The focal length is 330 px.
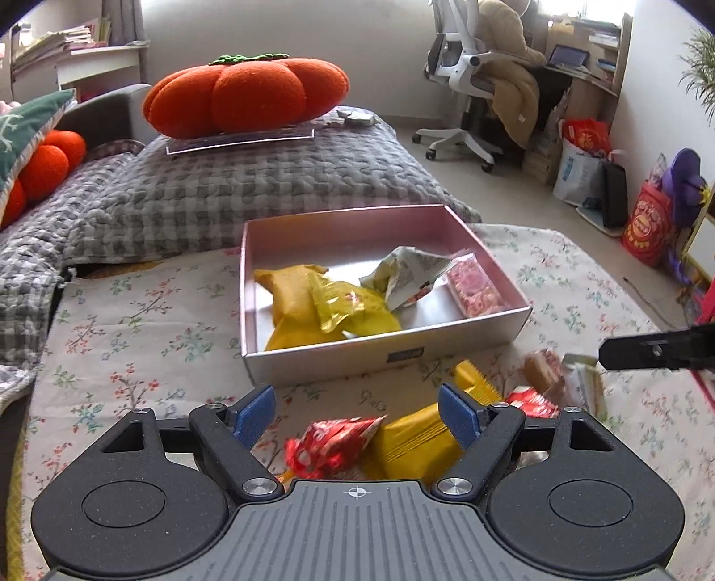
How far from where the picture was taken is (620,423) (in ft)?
0.789

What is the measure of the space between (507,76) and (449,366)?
1705 millimetres

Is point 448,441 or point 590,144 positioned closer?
point 448,441

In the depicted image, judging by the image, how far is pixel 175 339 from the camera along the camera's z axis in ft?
0.932

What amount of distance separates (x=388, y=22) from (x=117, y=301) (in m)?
2.317

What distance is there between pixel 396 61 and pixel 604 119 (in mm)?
1394

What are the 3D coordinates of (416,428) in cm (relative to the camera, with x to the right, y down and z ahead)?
(3.8, 7.7, 20.4)

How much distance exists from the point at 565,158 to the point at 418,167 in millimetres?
1463

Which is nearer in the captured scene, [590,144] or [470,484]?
[470,484]

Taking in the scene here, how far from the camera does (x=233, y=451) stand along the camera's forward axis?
0.070m

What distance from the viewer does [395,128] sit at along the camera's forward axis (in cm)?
208.2

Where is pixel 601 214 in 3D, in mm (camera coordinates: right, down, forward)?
(1263, -491, 1350)

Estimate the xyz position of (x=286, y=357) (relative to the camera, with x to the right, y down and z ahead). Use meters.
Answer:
(-0.052, 0.035, 0.236)

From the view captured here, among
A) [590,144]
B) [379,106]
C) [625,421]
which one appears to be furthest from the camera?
[379,106]

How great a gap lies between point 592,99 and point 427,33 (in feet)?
3.931

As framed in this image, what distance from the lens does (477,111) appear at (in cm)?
161.0

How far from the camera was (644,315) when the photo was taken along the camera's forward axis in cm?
36.8

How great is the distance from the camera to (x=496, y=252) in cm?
43.0

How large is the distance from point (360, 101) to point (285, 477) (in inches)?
91.81

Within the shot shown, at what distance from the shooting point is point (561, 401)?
25.0 cm

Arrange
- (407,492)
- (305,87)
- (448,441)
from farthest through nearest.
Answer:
1. (305,87)
2. (448,441)
3. (407,492)

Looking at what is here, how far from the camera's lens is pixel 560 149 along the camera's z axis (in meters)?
1.437

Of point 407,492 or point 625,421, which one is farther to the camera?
point 625,421
